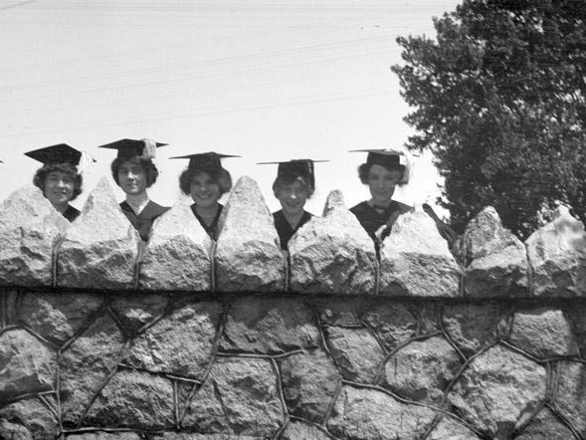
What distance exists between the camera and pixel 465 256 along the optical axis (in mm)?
3363

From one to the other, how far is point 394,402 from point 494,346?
515 mm

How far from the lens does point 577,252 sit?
11.0ft

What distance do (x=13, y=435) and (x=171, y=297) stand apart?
0.87m

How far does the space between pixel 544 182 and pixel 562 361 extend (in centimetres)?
1196

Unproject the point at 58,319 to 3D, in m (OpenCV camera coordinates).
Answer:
(-0.98, 0.42, 3.07)

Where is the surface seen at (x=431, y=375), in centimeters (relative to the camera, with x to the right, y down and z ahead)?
(60, 68, 326)

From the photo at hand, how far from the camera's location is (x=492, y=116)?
603 inches

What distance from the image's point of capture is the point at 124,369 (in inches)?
122

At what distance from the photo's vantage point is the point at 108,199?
10.5 ft

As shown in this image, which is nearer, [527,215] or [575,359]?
[575,359]

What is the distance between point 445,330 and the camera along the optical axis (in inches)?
130

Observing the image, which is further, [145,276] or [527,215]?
[527,215]

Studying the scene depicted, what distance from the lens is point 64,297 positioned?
122 inches

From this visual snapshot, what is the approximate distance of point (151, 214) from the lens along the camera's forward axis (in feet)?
18.6

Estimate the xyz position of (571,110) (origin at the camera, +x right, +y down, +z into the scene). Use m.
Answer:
(5.50, -2.18, 15.05)

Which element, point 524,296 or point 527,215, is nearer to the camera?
point 524,296

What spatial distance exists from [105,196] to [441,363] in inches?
64.4

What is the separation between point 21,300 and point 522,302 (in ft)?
7.14

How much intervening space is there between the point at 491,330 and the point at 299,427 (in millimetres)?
948

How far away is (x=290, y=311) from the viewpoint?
3.20 metres
